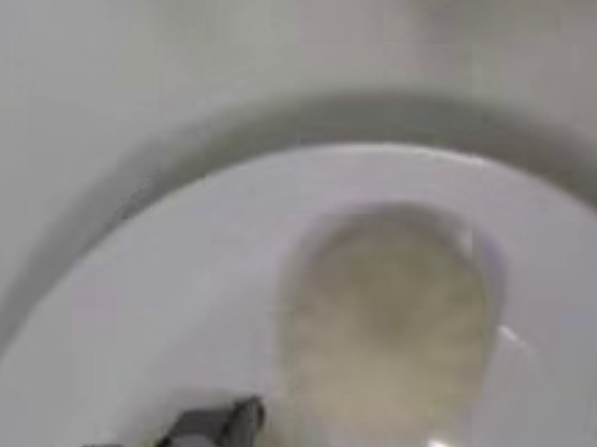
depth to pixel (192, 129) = 35.7 centimetres.
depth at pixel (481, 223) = 33.4 centimetres.
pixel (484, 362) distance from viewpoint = 34.9 centimetres.
